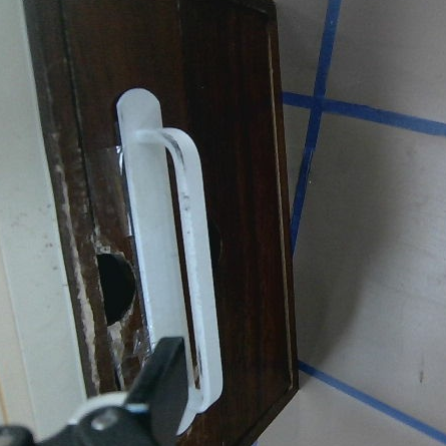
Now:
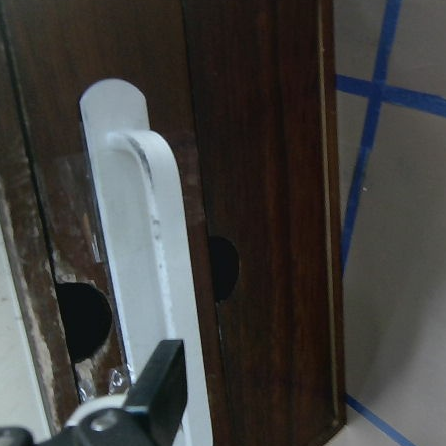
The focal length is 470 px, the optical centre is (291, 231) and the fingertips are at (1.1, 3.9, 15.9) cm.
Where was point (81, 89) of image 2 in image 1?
[116, 95]
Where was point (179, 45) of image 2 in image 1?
[179, 64]
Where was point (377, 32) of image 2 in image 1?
[316, 59]
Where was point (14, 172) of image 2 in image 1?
[71, 159]
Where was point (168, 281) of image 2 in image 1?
[194, 246]
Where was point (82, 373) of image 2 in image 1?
[113, 334]
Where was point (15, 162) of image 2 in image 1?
[72, 151]
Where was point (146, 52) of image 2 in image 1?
[158, 68]
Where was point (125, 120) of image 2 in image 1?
[148, 121]
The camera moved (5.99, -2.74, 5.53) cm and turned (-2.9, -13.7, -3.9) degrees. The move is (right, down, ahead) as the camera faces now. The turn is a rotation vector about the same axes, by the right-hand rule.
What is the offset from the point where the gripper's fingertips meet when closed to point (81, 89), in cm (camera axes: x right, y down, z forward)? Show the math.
Same point in image 1: (116, 95)
Lens distortion: small
Without the rotation = (116, 95) rotated by (2.9, 13.7, 3.9) degrees = (244, 70)
Disparity in x = 244 - 81 = 163 px
Pixels from centre = 244 - 291 = -47 px
Depth = (focal length * move right - pixels from centre * move ahead) / disparity = (470 * 5.99 - (-47) * 5.53) / 163 = (2815.3 - (-259.91)) / 163 = 3075.21 / 163 = 18.9 cm
Right of the camera = (x - centre x) * depth / focal length = (81 - 291) * 18.9 / 470 = -8.4 cm
Down from the camera = (y - centre y) * depth / focal length = (89 - 231) * 18.9 / 470 = -5.7 cm
Offset = (right, down, depth) - fingertips = (-8.4, -5.7, 18.9) - (1.1, 3.9, 15.9) = (-9.5, -9.6, 3.0) cm
Would closing now pinch that exact spot? no
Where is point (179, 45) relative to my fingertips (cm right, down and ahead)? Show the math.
Same point in image 1: (179, 64)
Lens distortion: small
Without the rotation = (179, 64) rotated by (2.9, 13.7, 3.9) degrees = (305, 38)
Disparity in x = 305 - 179 = 126 px
Pixels from centre = 305 - 291 = 14 px
Depth = (focal length * move right - pixels from centre * move ahead) / disparity = (470 * 5.99 - 14 * 5.53) / 126 = (2815.3 - 77.42) / 126 = 2737.88 / 126 = 21.7 cm
Right of the camera = (x - centre x) * depth / focal length = (179 - 291) * 21.7 / 470 = -5.2 cm
Down from the camera = (y - centre y) * depth / focal length = (45 - 231) * 21.7 / 470 = -8.6 cm
Offset = (right, down, depth) - fingertips = (-5.2, -8.6, 21.7) - (1.1, 3.9, 15.9) = (-6.3, -12.5, 5.8) cm
Would closing now pinch that exact spot? no
